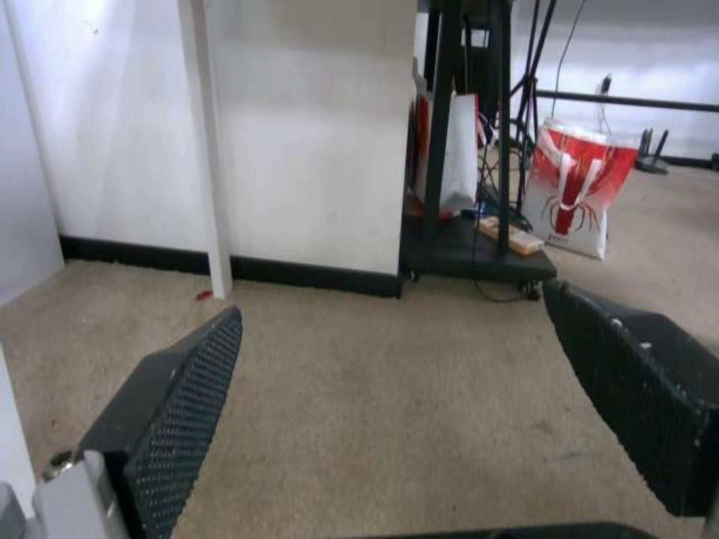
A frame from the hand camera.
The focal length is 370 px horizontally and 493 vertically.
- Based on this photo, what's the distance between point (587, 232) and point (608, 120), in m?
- Just about 1.881 m.
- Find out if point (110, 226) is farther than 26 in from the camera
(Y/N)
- Y
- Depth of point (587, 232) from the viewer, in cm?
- Looks like 118.9 cm.
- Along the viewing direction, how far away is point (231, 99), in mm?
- The camera is 800 mm from point (231, 99).
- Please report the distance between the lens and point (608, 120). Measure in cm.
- About 258.2 cm.
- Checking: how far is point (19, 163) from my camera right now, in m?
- Looks like 0.802 m.
